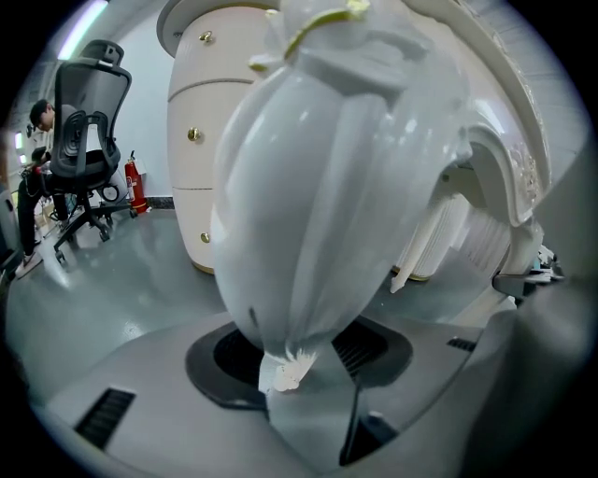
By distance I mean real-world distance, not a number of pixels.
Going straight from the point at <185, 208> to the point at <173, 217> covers 20.9 in.
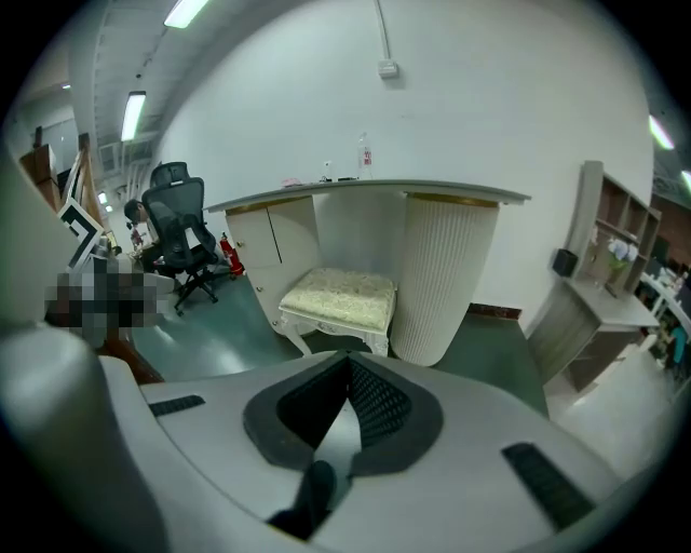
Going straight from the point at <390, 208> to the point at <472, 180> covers 16.1 in.
